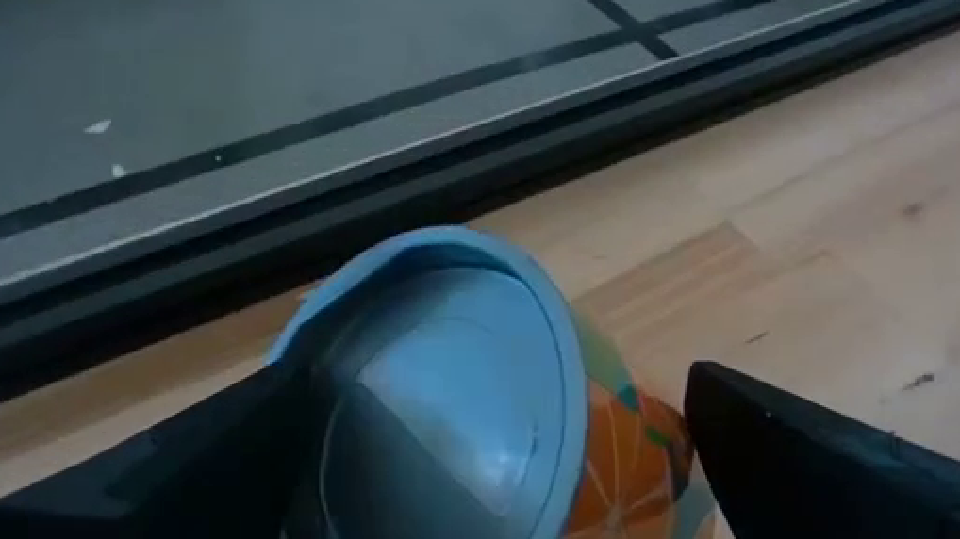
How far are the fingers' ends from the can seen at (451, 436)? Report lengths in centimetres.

2.2 centimetres.

